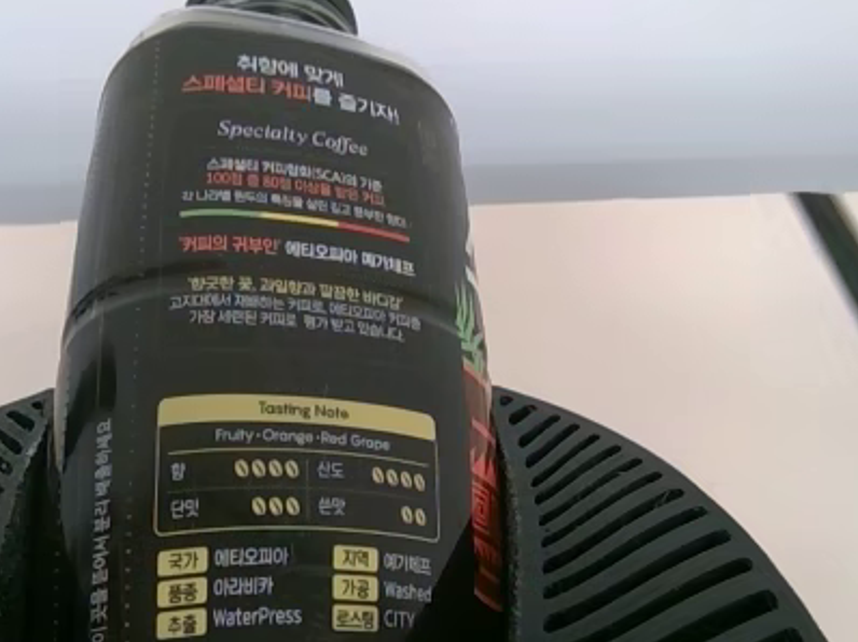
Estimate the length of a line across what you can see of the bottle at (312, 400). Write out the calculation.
Actual size ≈ 5.2 cm
Endpoints: (57, 393), (488, 405)
Size in pixels = √((488 - 57)² + (405 - 393)²) = 431 px
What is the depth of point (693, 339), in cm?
30.0
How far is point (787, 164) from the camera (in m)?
0.400
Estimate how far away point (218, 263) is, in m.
0.097
